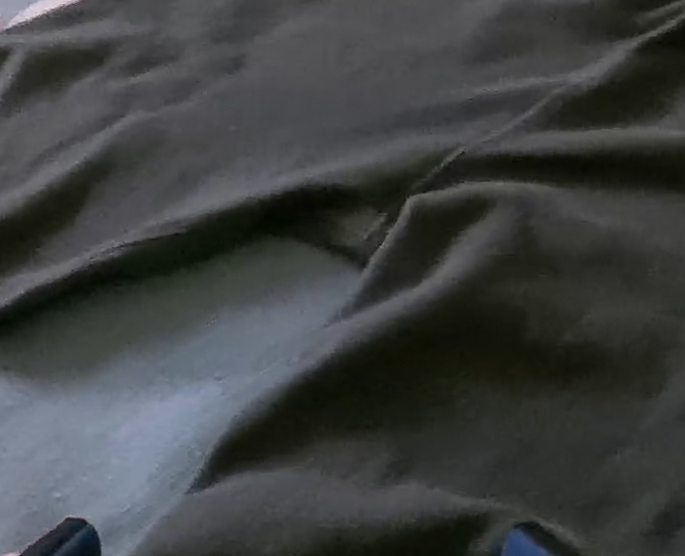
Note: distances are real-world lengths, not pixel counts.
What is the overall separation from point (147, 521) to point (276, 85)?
189 millimetres

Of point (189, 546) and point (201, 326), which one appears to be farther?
point (201, 326)

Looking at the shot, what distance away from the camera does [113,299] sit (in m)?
0.252

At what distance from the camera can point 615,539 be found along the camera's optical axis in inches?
7.89

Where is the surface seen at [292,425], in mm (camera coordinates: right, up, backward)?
(-14, -42, -218)

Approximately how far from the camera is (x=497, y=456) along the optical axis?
0.708 ft

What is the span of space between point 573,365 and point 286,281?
98 mm

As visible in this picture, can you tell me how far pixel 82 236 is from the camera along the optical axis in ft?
0.873

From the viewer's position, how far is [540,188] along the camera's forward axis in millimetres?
277

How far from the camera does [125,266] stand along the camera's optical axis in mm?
253

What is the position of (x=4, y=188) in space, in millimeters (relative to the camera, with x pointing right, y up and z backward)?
(-133, 38, -283)

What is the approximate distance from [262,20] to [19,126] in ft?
0.400

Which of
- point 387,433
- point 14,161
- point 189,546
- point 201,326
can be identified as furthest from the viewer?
point 14,161

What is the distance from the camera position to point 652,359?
0.238 m

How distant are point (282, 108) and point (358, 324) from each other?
0.377 feet

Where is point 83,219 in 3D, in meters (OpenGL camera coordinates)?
(-0.095, 0.023, -0.271)

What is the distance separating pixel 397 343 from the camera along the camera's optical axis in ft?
0.755

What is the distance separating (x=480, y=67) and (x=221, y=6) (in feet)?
0.418

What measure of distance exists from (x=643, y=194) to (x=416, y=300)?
0.114 metres

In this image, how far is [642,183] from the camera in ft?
0.940

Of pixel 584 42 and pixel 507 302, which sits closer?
pixel 507 302

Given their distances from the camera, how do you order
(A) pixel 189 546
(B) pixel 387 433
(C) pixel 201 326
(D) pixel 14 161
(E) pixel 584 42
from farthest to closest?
1. (E) pixel 584 42
2. (D) pixel 14 161
3. (C) pixel 201 326
4. (B) pixel 387 433
5. (A) pixel 189 546
